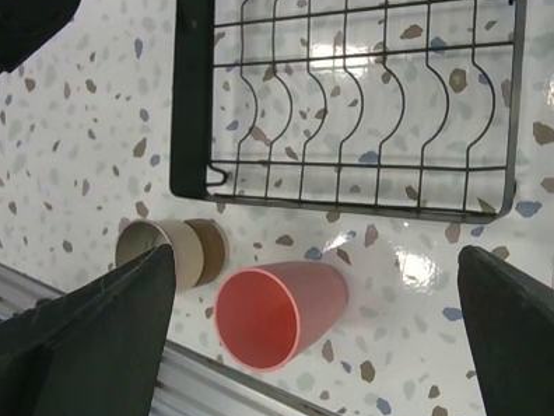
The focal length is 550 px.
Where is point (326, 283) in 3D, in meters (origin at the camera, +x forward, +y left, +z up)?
(0.450, -0.041, -0.061)

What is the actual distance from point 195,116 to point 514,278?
42.8 cm

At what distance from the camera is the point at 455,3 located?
1.374ft

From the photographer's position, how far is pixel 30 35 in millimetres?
278

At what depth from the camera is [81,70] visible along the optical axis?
0.66m

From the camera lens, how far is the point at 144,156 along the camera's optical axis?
1.997 ft

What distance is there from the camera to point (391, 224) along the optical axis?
18.21 inches

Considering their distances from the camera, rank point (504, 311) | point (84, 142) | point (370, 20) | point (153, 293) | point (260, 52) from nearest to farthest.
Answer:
point (504, 311)
point (153, 293)
point (370, 20)
point (260, 52)
point (84, 142)

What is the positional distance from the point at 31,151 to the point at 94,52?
16.4cm

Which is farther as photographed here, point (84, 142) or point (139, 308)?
point (84, 142)

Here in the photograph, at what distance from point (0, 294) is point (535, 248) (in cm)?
67.3

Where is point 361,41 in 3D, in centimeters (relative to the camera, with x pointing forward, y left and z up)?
(46.4, -7.3, 14.3)

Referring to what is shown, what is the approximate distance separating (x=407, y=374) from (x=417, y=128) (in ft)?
0.68

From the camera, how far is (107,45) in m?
0.63

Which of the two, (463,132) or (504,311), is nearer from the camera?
(504,311)

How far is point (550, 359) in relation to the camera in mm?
87

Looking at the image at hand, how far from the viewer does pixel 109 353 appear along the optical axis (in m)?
0.11

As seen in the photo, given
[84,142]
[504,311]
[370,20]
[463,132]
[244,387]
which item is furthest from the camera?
[84,142]

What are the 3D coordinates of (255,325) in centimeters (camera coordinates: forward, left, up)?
(45.1, 1.7, -9.5)

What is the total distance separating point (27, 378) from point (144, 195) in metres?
0.55

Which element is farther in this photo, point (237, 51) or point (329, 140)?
point (237, 51)

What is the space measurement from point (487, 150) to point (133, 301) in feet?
1.17

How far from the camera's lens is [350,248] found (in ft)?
1.58
